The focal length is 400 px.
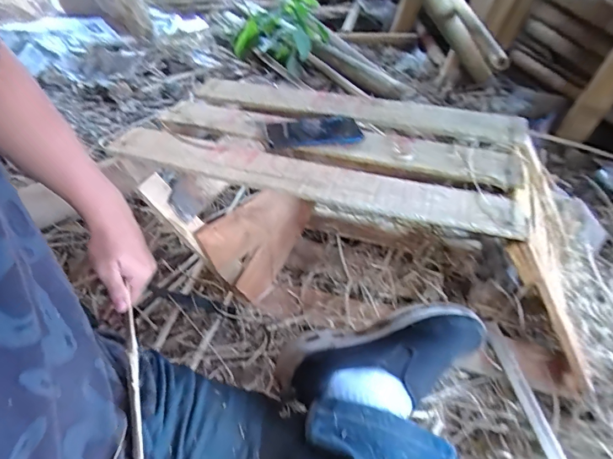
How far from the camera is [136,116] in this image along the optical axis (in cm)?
121.3

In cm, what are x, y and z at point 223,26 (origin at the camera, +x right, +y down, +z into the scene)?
(-38.5, -94.2, 183.1)

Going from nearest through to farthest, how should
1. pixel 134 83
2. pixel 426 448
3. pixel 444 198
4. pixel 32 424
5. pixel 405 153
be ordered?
pixel 32 424 < pixel 426 448 < pixel 444 198 < pixel 405 153 < pixel 134 83

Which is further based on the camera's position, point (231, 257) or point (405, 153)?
point (231, 257)

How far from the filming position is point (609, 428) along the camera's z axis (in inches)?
24.16

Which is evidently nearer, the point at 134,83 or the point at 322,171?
the point at 322,171

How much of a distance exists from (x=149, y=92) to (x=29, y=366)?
1.324m

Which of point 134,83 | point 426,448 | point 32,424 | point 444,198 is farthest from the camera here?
point 134,83

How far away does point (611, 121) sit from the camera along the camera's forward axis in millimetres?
1263

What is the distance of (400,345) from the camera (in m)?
0.463

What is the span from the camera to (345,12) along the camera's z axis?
81.78 inches

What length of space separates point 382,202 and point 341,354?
204 mm

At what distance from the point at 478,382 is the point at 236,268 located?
18.32 inches

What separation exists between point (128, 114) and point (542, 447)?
129.9 cm

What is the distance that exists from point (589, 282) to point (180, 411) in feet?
2.486

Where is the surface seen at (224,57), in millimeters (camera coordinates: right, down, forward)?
(-349, -730, 1673)

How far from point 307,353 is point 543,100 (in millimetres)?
1389

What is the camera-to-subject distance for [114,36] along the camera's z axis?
5.548ft

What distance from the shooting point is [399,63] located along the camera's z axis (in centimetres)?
174.2

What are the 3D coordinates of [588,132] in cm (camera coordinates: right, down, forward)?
(95.7, -33.0, 134.0)

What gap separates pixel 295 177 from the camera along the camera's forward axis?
0.570m

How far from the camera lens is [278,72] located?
1.516 m

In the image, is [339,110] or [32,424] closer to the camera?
[32,424]
